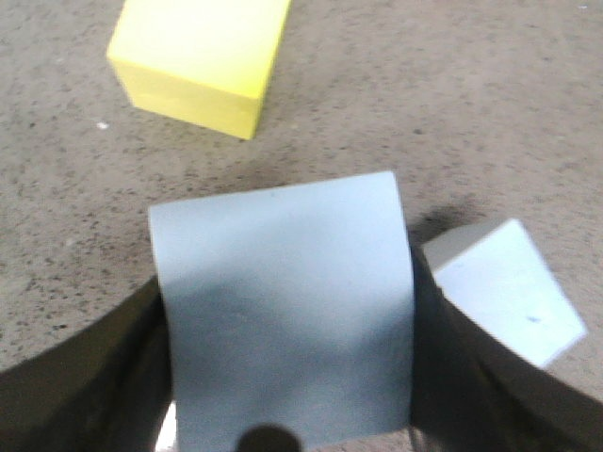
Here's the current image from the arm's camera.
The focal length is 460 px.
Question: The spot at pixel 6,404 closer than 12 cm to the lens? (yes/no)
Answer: Yes

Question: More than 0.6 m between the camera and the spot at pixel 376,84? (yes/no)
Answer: No

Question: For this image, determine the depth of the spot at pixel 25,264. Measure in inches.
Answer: ~8.7 in

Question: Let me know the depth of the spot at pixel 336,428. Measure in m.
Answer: ~0.107 m

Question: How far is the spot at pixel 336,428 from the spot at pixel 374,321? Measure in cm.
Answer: ~2.6 cm

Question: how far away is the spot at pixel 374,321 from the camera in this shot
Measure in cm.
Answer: ~10.7 cm

